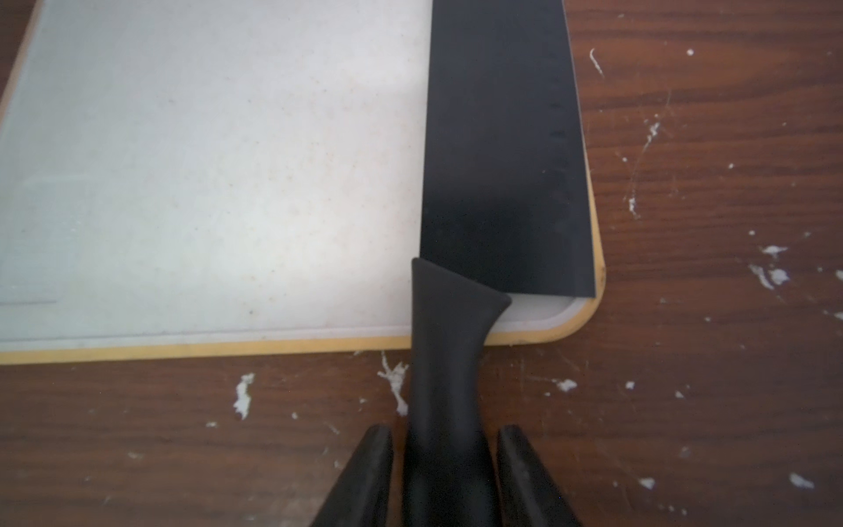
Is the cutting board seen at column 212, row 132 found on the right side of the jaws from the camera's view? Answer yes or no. No
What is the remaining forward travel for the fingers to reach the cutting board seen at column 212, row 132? 8.3 cm
